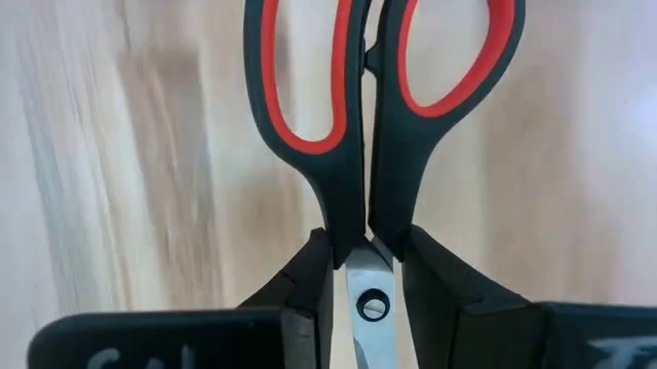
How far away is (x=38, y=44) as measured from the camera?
0.535 ft

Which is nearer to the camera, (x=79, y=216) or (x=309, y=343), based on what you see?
(x=309, y=343)

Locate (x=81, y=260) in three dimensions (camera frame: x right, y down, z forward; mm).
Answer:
(-134, 39, 176)

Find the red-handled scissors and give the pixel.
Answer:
[375,114]

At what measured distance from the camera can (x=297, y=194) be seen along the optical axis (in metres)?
0.169

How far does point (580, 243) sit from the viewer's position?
6.66 inches

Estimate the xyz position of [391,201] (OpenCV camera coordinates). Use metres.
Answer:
(0.017, 0.004, 0.093)

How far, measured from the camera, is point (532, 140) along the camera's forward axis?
0.164m

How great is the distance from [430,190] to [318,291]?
4.46 inches

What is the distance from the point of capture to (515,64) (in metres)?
0.159

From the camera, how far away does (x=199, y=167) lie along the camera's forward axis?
0.169 meters

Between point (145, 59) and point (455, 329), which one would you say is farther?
point (145, 59)

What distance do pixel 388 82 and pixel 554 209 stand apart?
13.4 centimetres

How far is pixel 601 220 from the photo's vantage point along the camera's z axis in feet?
0.550

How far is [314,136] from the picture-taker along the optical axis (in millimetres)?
166

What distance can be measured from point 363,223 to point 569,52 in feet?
0.472

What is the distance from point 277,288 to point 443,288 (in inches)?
1.34
